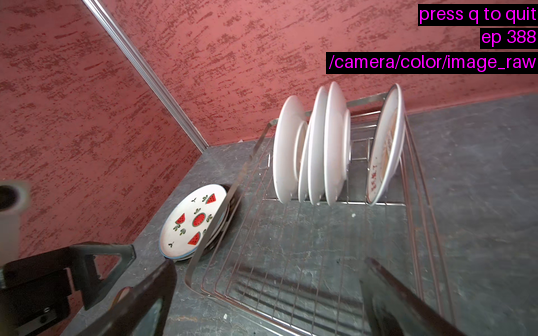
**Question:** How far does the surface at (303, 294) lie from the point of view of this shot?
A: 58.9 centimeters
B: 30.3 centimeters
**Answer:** B

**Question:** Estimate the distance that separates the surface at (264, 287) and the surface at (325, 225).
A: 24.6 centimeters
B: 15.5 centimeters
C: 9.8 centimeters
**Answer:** B

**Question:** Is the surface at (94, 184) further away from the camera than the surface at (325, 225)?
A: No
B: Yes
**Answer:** B

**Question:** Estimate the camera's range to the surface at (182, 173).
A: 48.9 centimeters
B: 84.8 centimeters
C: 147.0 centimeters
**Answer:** B

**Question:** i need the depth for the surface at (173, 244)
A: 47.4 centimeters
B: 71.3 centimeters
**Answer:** A

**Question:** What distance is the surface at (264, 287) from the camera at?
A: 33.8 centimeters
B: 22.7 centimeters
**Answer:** A

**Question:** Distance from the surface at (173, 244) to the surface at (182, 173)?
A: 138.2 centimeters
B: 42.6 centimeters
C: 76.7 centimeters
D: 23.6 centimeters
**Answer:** B

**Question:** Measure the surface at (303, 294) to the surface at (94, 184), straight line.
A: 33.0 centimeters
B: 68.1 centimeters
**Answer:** B

